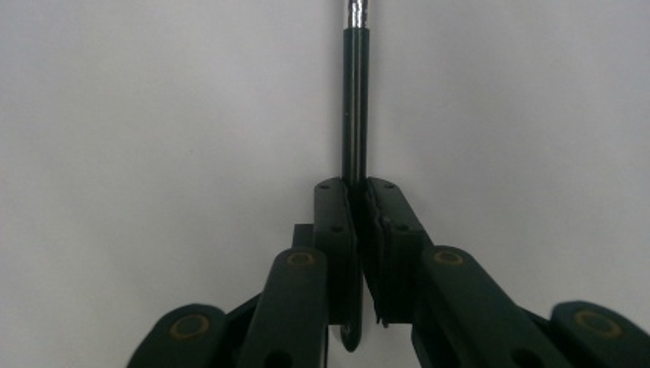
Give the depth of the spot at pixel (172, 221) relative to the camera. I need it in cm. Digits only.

11.4

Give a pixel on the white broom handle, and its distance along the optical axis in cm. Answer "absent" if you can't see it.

absent

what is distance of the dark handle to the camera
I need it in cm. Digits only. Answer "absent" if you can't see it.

9.8

